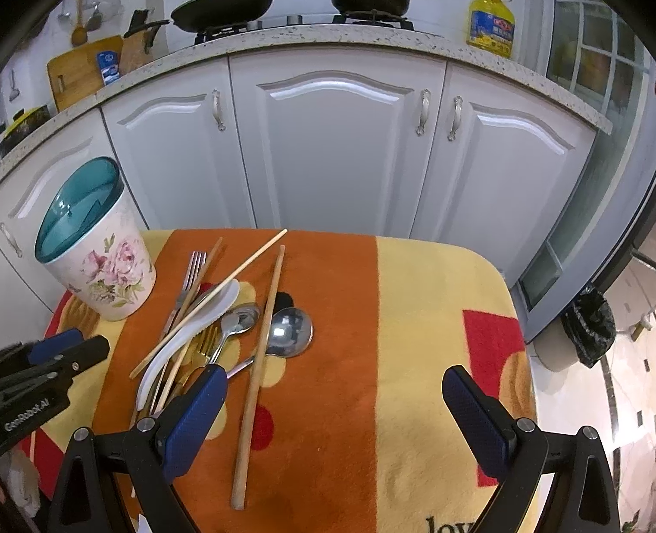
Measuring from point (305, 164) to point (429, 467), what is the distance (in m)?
0.621

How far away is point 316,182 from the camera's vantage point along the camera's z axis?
640 millimetres

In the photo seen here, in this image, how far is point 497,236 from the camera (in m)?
0.665

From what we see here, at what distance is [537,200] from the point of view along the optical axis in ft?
1.787

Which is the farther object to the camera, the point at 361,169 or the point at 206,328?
the point at 361,169

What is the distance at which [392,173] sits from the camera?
59.2 cm

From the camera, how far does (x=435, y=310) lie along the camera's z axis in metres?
0.232

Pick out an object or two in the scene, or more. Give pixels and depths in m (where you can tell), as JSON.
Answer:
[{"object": "black bin bag", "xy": [587, 324]}, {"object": "round steel spoon", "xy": [290, 330], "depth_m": 0.198}]

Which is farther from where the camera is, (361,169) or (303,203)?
(303,203)

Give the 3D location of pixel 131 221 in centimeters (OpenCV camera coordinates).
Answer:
(-18.8, -4.9, 20.3)

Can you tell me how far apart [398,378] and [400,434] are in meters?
0.045

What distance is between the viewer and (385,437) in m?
0.158

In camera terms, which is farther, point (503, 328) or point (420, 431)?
point (503, 328)

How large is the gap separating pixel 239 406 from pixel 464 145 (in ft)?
2.057

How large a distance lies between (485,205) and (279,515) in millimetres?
740

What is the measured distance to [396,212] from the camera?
67.4 cm

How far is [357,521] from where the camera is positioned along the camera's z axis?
114mm

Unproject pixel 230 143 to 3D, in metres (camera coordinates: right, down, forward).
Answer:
(-0.237, -0.307, 0.574)
